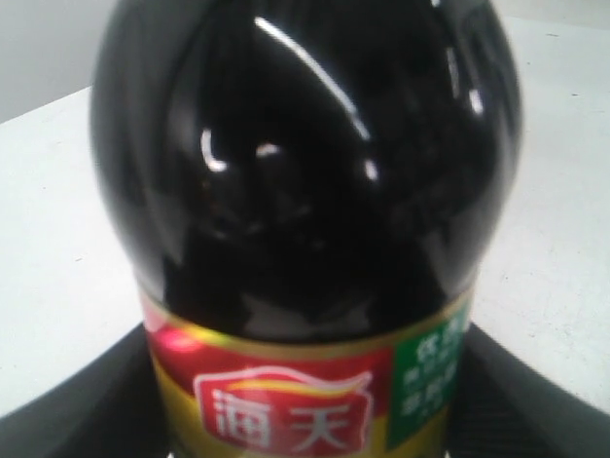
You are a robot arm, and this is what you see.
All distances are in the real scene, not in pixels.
* **est. distance the point at (608, 127) to the point at (606, 42):** 8.4 in.
* **farther-by the point at (9, 214) vs the point at (128, 316):** 2.5 in.
* **the point at (77, 142) to the point at (9, 35) straight line:** 4.2 in.
* **depth of the point at (9, 35):** 15.1 in.
* **the point at (77, 142) z-depth:** 14.9 in.
